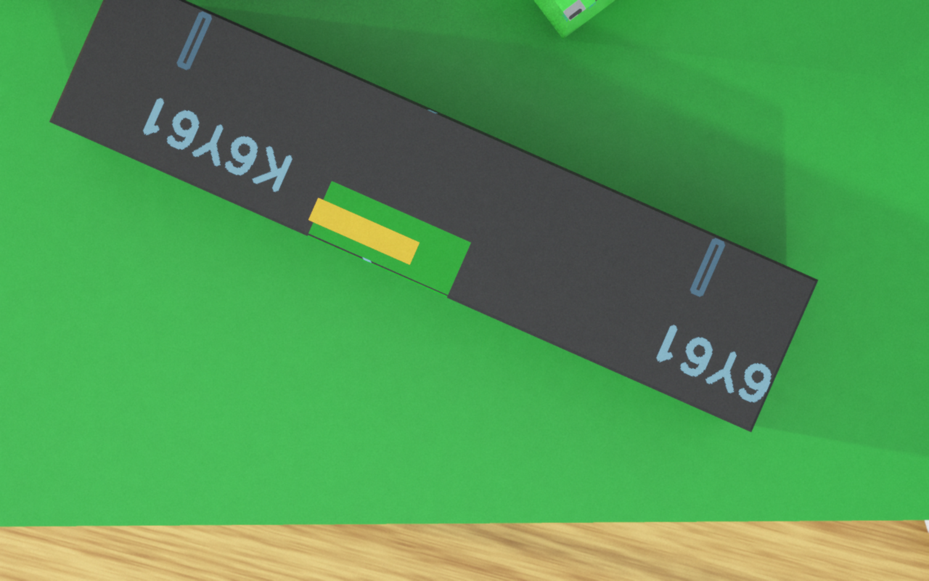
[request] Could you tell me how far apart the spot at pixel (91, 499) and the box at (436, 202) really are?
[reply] 13.7 cm
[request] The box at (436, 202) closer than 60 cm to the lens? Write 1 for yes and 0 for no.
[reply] 1
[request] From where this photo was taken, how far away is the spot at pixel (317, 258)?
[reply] 45.1 cm
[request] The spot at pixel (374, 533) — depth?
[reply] 69.6 cm
